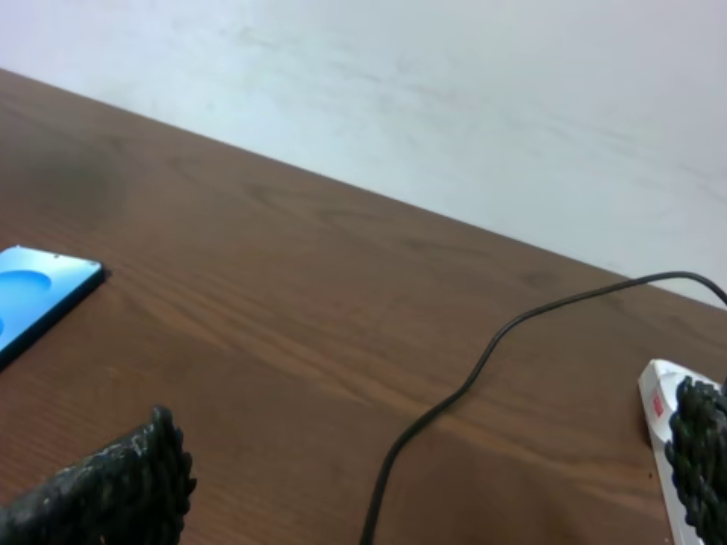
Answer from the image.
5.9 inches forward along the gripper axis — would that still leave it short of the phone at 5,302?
yes
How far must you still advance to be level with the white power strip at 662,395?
20.0 centimetres
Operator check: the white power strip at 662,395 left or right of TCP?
right
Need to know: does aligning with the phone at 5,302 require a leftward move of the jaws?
yes
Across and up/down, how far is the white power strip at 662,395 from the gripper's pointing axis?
17.0 centimetres right; 14.7 centimetres down
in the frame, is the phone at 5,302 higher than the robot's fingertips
yes
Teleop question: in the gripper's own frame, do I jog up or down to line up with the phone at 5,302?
down
